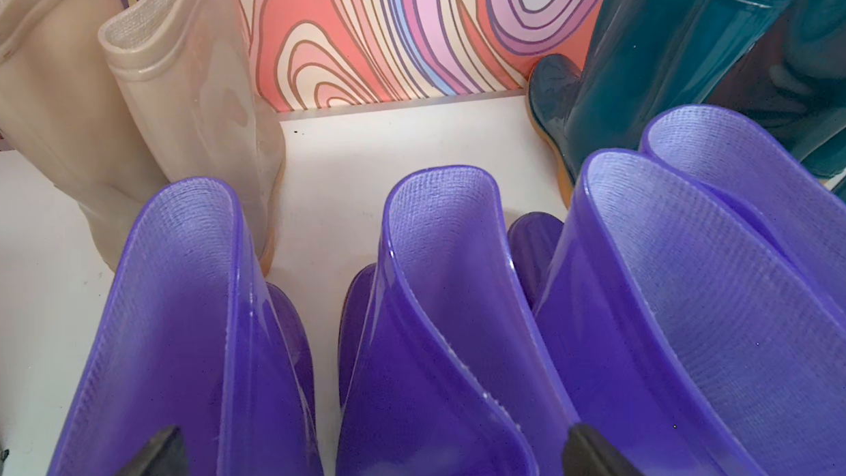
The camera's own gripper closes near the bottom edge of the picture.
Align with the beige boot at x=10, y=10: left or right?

Left, judging by the image.

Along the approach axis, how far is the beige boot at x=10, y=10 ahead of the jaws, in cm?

Close to 19.3 cm.

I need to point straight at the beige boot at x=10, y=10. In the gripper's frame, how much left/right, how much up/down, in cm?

The gripper should go 19.1 cm to the left and 6.0 cm up.

